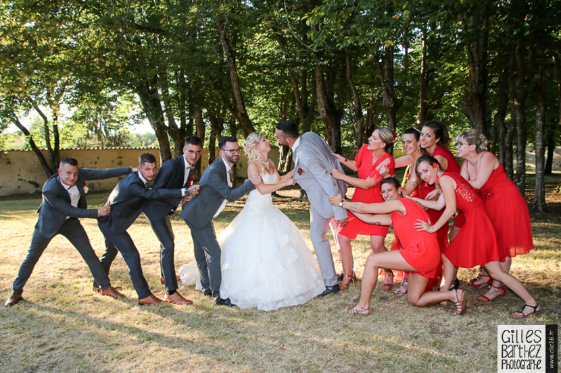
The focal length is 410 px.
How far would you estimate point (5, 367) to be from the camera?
3658 mm

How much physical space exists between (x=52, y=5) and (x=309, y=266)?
11.8m

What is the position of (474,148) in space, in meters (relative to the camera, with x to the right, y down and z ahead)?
(2.14, -0.42, 4.44)

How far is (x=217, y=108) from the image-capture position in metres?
16.6

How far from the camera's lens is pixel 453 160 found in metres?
5.01

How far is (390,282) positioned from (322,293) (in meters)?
0.97

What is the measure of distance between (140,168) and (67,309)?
1958mm

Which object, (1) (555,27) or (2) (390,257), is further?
(1) (555,27)

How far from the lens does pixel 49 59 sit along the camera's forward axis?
41.4ft

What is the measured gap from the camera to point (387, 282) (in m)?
5.33

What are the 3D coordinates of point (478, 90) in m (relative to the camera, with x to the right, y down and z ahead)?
(5.00, -2.43, 10.18)

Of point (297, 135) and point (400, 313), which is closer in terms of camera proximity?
point (400, 313)

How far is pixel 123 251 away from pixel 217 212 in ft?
3.98

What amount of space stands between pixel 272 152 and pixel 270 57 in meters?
16.1

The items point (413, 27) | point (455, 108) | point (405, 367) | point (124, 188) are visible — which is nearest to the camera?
point (405, 367)

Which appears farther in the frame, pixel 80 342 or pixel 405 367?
pixel 80 342

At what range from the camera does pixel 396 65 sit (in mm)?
17714

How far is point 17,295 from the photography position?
203 inches

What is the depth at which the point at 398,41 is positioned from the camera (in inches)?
356

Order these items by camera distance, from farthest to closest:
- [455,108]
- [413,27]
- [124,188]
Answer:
[455,108] > [413,27] > [124,188]

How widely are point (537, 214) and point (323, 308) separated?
863 cm

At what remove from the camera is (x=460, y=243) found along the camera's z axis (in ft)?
14.2

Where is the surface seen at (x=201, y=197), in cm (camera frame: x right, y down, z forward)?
(-95, 14, 486)
